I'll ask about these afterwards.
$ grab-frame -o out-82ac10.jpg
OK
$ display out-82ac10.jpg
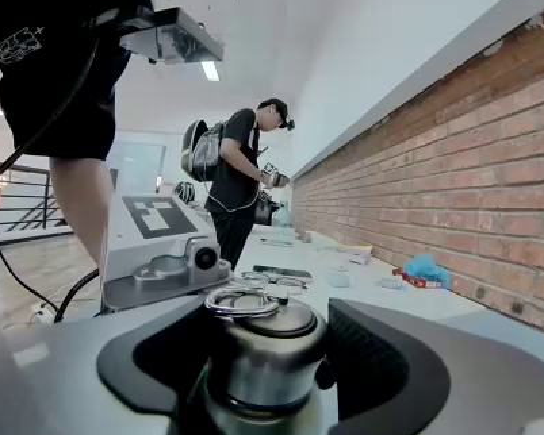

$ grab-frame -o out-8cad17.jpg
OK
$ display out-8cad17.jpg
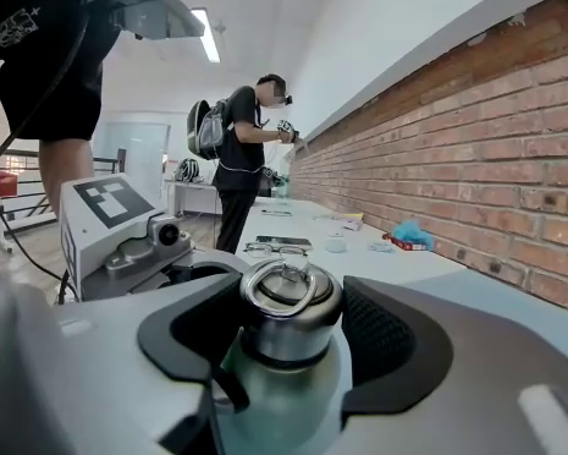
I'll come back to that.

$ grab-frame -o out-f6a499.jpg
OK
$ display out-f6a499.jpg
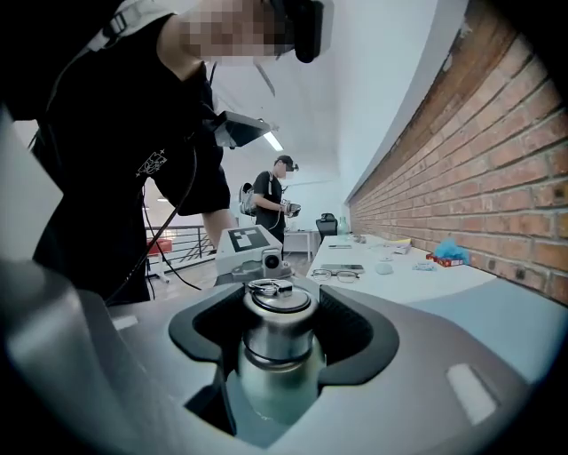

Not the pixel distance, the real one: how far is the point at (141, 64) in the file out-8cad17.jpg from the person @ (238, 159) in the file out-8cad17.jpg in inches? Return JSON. {"estimate_in": 142.4}
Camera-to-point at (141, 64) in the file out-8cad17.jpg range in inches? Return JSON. {"estimate_in": 83.7}
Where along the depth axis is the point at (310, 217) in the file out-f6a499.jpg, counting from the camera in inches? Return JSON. {"estimate_in": 148.5}
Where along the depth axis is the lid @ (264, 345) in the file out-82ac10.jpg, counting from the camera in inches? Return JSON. {"estimate_in": 2.7}
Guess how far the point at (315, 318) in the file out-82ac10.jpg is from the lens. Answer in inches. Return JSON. {"estimate_in": 3.3}
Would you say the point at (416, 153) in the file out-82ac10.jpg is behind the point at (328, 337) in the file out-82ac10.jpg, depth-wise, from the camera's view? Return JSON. {"estimate": true}
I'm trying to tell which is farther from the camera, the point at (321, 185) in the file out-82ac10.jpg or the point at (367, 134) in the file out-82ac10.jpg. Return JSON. {"estimate": "point at (321, 185) in the file out-82ac10.jpg"}
